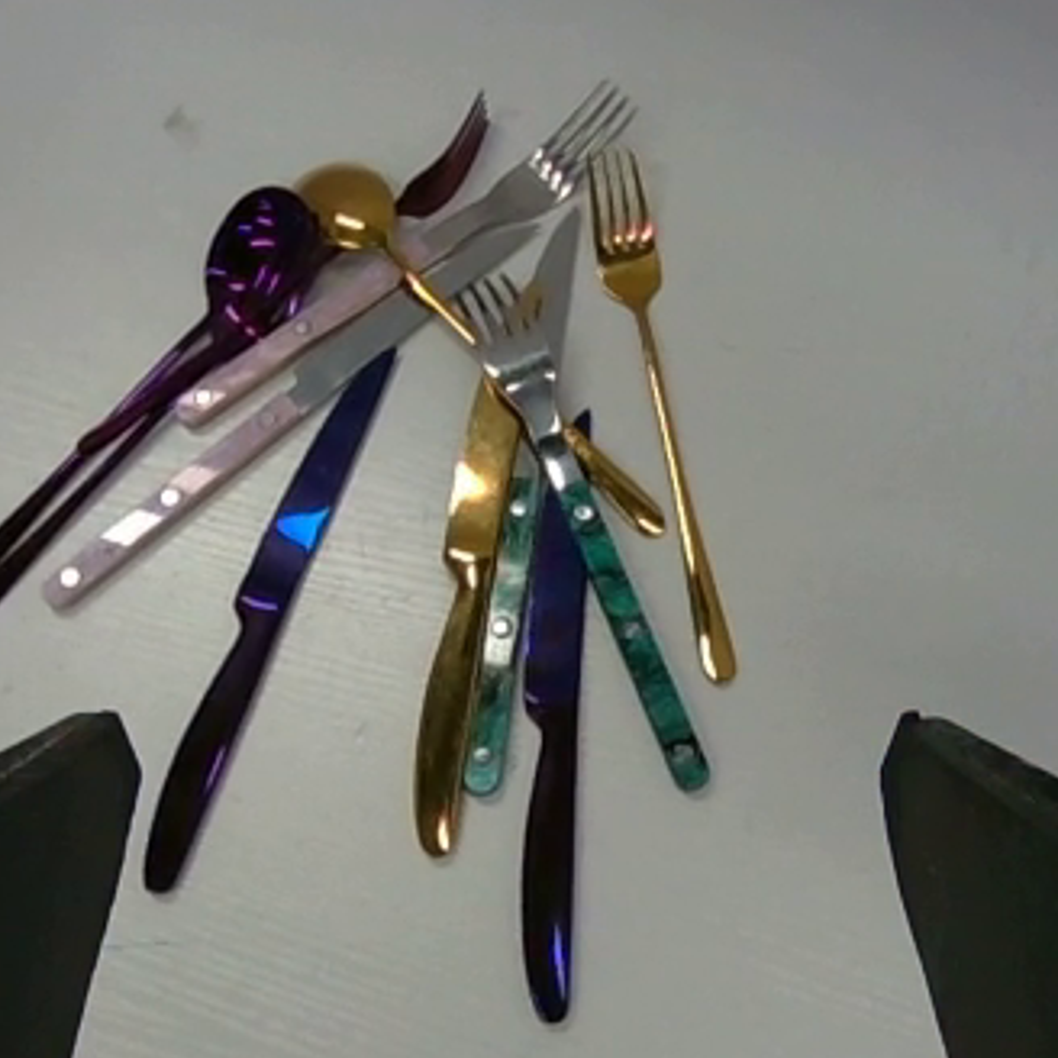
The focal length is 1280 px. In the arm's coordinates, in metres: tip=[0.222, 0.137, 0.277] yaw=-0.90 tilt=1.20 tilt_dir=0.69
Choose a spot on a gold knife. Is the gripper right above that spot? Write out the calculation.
Gold knife: pixel (462, 620)
Where the gripper would land: (546, 925)
Gap right in the image ~ -0.028 m
Gap up in the image ~ 0.103 m
Image right, in the arm's axes = (cos(yaw), sin(yaw)) = (cos(-0.90), sin(-0.90)) = (0.622, -0.783)
Image up, in the arm's axes = (-sin(yaw), cos(yaw)) = (0.783, 0.622)
Move = gap right * image right + gap up * image up = -0.028 * (0.622, -0.783) + 0.103 * (0.783, 0.622) = (0.063, 0.086) m
Goal = tip + move = (0.222, 0.137) + (0.063, 0.086) = (0.285, 0.223) m
Length of the move = sqrt(0.063**2 + 0.086**2) = 0.107 m
Lined up (within 0.02 m)? 0.107 >= 0.02, so no
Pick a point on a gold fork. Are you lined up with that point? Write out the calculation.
Gold fork: pixel (672, 440)
Where the gripper would land: (546, 925)
Gap right in the image ~ 0.048 m
Gap up in the image ~ 0.173 m
Image right, in the arm's axes = (cos(yaw), sin(yaw)) = (cos(-0.90), sin(-0.90)) = (0.622, -0.783)
Image up, in the arm's axes = (-sin(yaw), cos(yaw)) = (0.783, 0.622)
Move = gap right * image right + gap up * image up = 0.048 * (0.622, -0.783) + 0.173 * (0.783, 0.622) = (0.165, 0.070) m
Goal = tip + move = (0.222, 0.137) + (0.165, 0.070) = (0.387, 0.207) m
Length of the move = sqrt(0.165**2 + 0.070**2) = 0.179 m
Lined up (within 0.02 m)? 0.179 >= 0.02, so no
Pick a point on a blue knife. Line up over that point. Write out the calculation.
Blue knife: pixel (253, 637)
Where the gripper would land: (546, 925)
Gap right in the image ~ -0.102 m
Gap up in the image ~ 0.099 m
Image right, in the arm's axes = (cos(yaw), sin(yaw)) = (cos(-0.90), sin(-0.90)) = (0.622, -0.783)
Image up, in the arm's axes = (-sin(yaw), cos(yaw)) = (0.783, 0.622)
Move = gap right * image right + gap up * image up = -0.102 * (0.622, -0.783) + 0.099 * (0.783, 0.622) = (0.014, 0.141) m
Goal = tip + move = (0.222, 0.137) + (0.014, 0.141) = (0.236, 0.278) m
Length of the move = sqrt(0.014**2 + 0.141**2) = 0.142 m
Lined up before the move (within 0.02 m)? 0.142 >= 0.02, so no
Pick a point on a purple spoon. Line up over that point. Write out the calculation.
Purple spoon: pixel (253, 266)
Where the gripper would land: (546, 925)
Gap right in the image ~ -0.108 m
Gap up in the image ~ 0.240 m
Image right, in the arm's axes = (cos(yaw), sin(yaw)) = (cos(-0.90), sin(-0.90)) = (0.622, -0.783)
Image up, in the arm's axes = (-sin(yaw), cos(yaw)) = (0.783, 0.622)
Move = gap right * image right + gap up * image up = -0.108 * (0.622, -0.783) + 0.240 * (0.783, 0.622) = (0.121, 0.234) m
Goal = tip + move = (0.222, 0.137) + (0.121, 0.234) = (0.343, 0.371) m
Length of the move = sqrt(0.121**2 + 0.234**2) = 0.263 m
Lined up before the move (within 0.02 m)? 0.263 >= 0.02, so no
